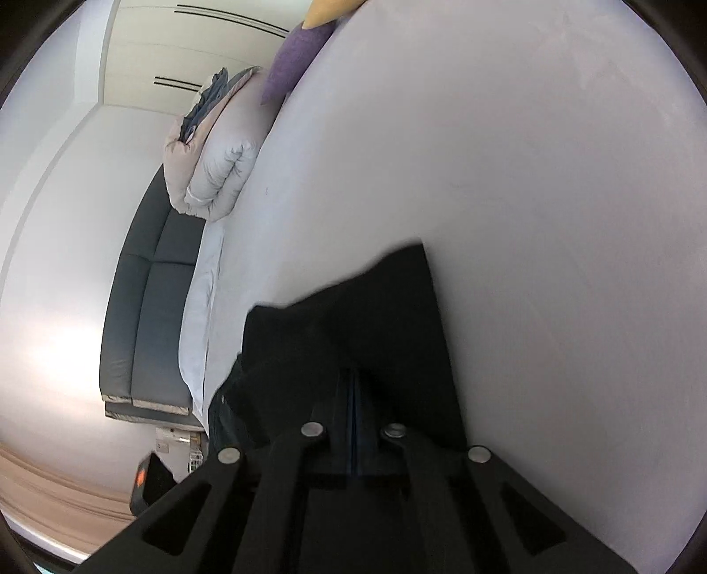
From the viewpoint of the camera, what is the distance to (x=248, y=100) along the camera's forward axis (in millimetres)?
776

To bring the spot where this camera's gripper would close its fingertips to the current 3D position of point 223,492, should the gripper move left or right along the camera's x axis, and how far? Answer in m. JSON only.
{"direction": "left", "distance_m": 0.034}

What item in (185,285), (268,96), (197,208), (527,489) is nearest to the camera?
(527,489)

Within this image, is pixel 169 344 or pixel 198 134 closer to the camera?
pixel 198 134

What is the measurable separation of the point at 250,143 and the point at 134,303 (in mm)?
1295

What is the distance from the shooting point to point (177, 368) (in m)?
1.363

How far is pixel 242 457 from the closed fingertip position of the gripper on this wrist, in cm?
7.2

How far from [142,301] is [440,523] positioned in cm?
187.6

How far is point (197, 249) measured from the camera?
1.546 meters

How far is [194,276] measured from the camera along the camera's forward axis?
4.341ft

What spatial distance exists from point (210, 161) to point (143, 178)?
5.328 ft

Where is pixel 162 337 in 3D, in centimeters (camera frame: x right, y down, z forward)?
(-116.5, 17.7, 136.1)

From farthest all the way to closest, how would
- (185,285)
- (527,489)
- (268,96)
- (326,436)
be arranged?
(185,285) > (268,96) > (326,436) > (527,489)

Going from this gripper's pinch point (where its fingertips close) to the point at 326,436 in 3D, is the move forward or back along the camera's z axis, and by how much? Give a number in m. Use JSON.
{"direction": "back", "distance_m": 0.051}

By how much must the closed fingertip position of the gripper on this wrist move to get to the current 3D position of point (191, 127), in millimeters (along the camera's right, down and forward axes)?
(-634, -743, 619)

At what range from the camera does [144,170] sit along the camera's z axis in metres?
1.635

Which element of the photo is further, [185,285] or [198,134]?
[185,285]

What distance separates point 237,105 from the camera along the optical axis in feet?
2.508

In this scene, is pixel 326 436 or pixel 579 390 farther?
pixel 326 436

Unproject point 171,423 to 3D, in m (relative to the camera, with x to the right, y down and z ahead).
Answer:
(-1.141, 0.720, 1.316)

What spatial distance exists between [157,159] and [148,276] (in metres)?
1.263

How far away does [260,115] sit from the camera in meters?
0.781

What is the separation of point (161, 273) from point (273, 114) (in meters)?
1.231

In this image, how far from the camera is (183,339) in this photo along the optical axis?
46.32 inches

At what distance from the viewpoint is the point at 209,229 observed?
1.340 metres

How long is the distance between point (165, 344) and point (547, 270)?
1.781 m

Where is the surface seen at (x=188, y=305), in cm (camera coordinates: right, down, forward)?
(-87.4, -1.6, 124.7)
